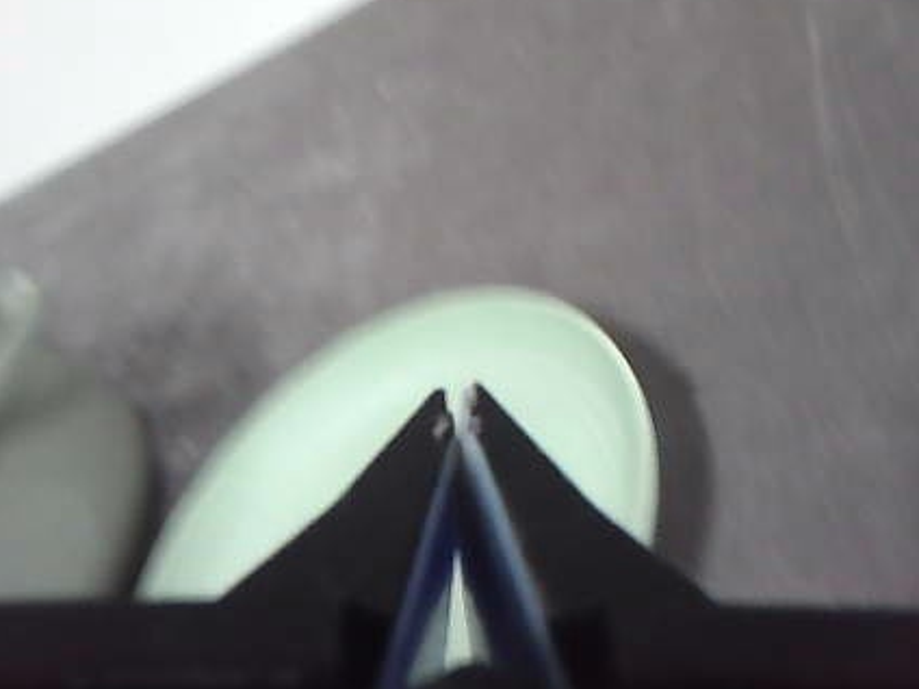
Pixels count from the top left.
<question>Tell me whether the plate seen at x=573, y=382 is left or right of the end effector.</question>
<answer>right</answer>
<question>In gripper-forward terms, how far away is the plate seen at x=573, y=382 from the tips?</question>
<answer>19.0 cm</answer>
